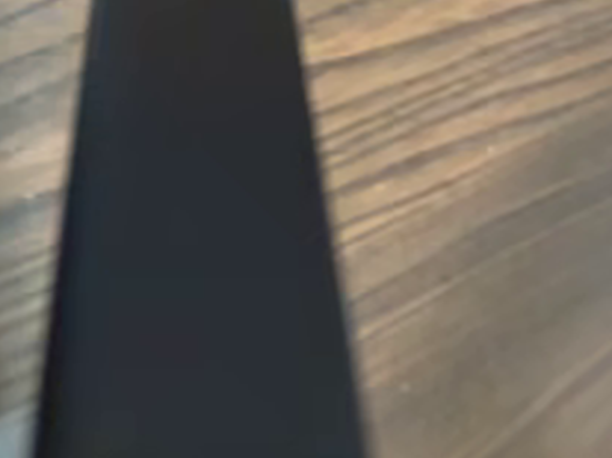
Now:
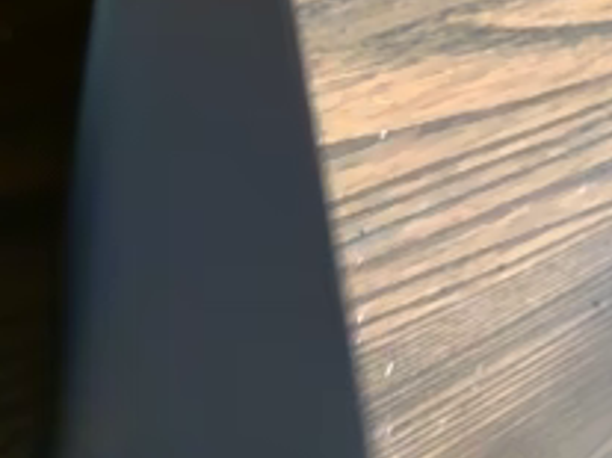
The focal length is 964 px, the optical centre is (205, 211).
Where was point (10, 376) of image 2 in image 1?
out of view
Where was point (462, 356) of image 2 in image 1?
hidden
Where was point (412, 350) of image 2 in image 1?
hidden
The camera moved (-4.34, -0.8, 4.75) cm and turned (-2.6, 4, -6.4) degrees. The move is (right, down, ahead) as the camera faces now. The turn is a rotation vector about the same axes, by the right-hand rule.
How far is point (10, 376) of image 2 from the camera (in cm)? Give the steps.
Match in image 1: out of view, so can't triangulate
Depth: about 10.7 cm
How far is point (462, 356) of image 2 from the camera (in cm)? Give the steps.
Match in image 1: hidden, so can't triangulate
Depth: about 18.4 cm
